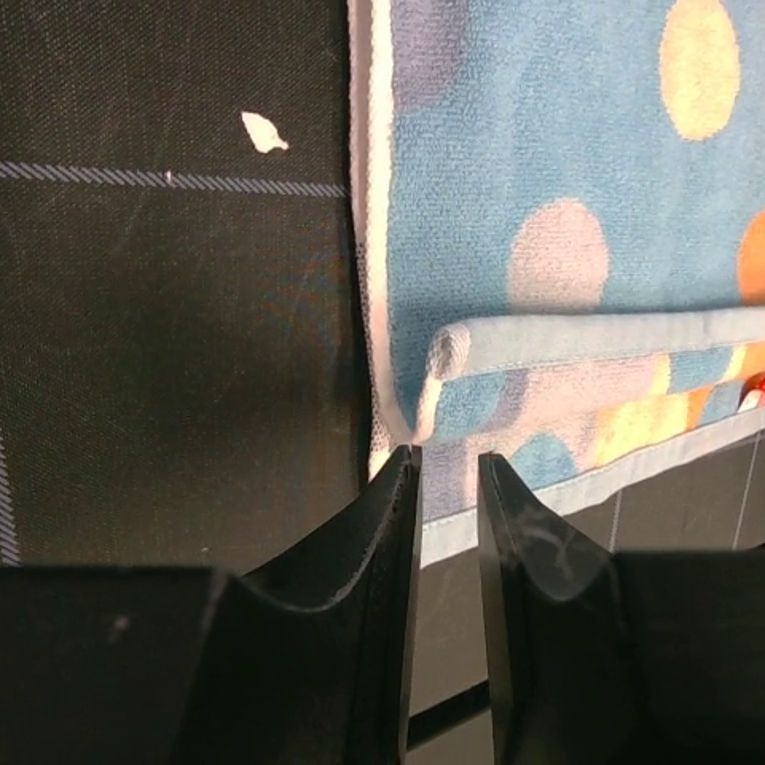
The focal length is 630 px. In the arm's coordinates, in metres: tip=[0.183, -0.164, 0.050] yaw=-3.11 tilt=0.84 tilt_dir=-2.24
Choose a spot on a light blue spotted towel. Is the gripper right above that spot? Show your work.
Light blue spotted towel: at (600, 184)
Going straight down, the gripper lands at: (377, 423)
Error right in the image ≈ 0.080 m
Error up in the image ≈ 0.067 m
Image right, in the arm's axes = (cos(yaw), sin(yaw)) = (cos(-3.11), sin(-3.11)) = (-1.000, -0.032)
Image up, in the arm's axes = (-sin(yaw), cos(yaw)) = (0.032, -1.000)
Move = error right · image right + error up · image up = 0.080 · (-1.000, -0.032) + 0.067 · (0.032, -1.000) = (-0.078, -0.070) m
Target = tip + move = (0.183, -0.164) + (-0.078, -0.070) = (0.105, -0.234) m
Length of the move = √((-0.078)² + (-0.070)²) = 0.105 m
Lined up (within 0.02 m)? 0.105 ≥ 0.02, so no
